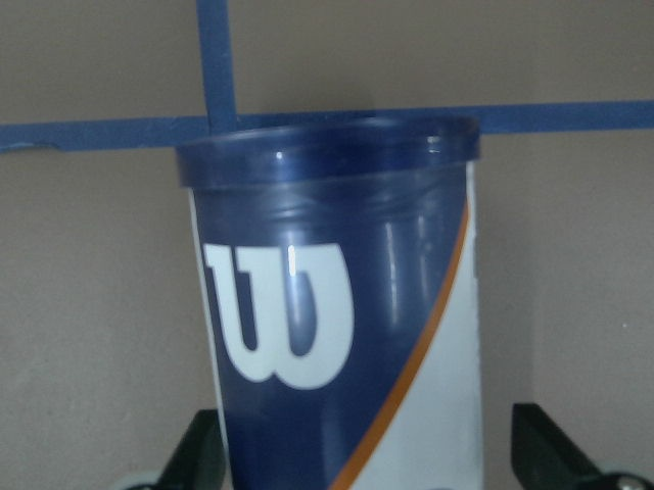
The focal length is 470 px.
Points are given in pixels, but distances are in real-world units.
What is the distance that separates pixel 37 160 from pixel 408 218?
0.133 metres

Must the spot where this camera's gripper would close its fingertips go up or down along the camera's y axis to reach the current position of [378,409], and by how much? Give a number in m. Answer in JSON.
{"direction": "up", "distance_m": 0.020}

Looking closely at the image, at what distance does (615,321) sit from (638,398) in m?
0.035

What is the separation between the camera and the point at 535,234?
0.571 ft

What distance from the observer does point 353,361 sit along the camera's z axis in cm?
10.5

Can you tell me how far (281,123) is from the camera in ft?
0.536

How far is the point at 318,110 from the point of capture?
0.163 meters

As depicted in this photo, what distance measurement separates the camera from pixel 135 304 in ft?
0.562

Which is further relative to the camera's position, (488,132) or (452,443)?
(488,132)

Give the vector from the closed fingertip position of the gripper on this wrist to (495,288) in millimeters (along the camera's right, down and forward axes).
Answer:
(50, -42, 16)

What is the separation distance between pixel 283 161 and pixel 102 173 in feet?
0.319

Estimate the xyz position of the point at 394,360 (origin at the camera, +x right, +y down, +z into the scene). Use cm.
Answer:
(1.5, 2.6, 10.8)

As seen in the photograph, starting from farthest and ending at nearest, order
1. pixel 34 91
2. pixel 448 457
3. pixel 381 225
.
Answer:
pixel 34 91, pixel 448 457, pixel 381 225

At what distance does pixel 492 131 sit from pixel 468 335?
0.250ft

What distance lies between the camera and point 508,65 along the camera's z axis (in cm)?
16.4

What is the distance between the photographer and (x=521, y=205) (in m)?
0.172

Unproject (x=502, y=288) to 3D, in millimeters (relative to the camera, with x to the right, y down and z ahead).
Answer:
(65, 15, 176)

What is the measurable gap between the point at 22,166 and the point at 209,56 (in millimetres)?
74

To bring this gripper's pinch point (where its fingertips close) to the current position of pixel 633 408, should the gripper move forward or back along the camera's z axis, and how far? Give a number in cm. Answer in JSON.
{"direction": "forward", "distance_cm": 2.7}

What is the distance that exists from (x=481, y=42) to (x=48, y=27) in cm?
14.5

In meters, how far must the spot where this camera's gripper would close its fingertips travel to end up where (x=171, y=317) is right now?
0.077

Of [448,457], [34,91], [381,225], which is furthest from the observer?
[34,91]

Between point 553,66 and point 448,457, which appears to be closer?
point 448,457

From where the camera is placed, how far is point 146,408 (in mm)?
178

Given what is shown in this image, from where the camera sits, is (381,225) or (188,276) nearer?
(381,225)

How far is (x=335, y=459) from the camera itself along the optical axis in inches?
4.27

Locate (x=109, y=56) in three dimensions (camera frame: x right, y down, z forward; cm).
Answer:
(-7.3, -6.3, 15.7)
